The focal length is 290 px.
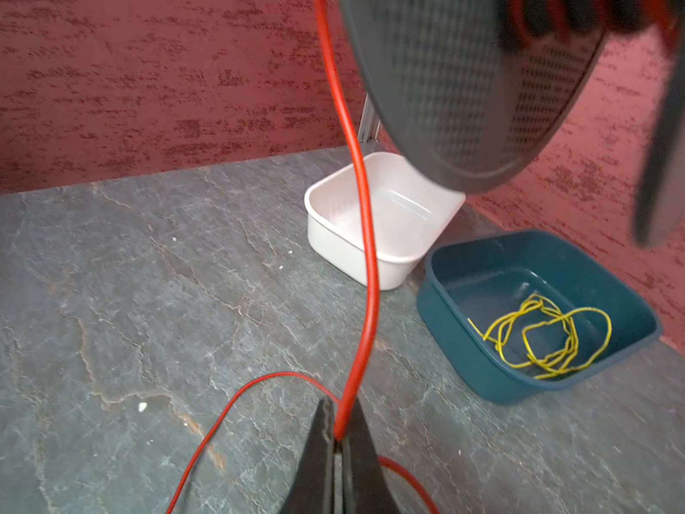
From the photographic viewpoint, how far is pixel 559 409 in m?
0.300

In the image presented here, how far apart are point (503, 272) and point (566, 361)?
0.139 m

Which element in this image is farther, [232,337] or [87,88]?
[87,88]

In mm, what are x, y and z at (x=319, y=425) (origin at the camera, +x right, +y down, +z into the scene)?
(-6, 43, 79)

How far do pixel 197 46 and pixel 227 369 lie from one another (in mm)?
444

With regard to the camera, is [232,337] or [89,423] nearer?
[89,423]

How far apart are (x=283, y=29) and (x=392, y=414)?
564 millimetres

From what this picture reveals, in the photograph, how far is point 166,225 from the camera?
365 millimetres

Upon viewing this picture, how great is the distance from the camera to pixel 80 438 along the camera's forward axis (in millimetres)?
205

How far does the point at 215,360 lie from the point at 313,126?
52.7cm

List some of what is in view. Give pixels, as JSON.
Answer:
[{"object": "cable", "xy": [364, 223]}, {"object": "spool", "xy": [460, 89]}]

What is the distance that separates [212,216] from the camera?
395 millimetres

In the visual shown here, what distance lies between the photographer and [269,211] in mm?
427

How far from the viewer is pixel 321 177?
527mm

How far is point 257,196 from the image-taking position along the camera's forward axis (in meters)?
0.448

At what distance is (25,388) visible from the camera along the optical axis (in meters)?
0.218

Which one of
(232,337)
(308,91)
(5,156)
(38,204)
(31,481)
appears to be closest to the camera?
(31,481)

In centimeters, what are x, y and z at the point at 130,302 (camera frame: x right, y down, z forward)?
(-21.4, 4.3, 28.4)
